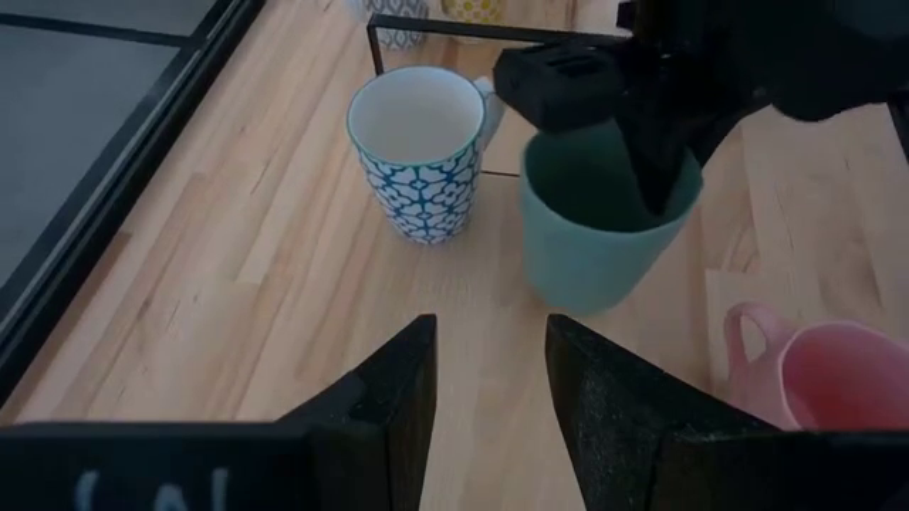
Which is farther from the gripper's fingertips, the teal mug located at [598, 239] or the pink mug located at [825, 382]? the pink mug
The blue-and-white patterned mug located at [423, 114] won't move. To reach it, does the teal mug located at [598, 239] go up or down in the image? up
relative to the pink mug located at [825, 382], is the blue-and-white patterned mug located at [423, 114] left or right in the picture? left
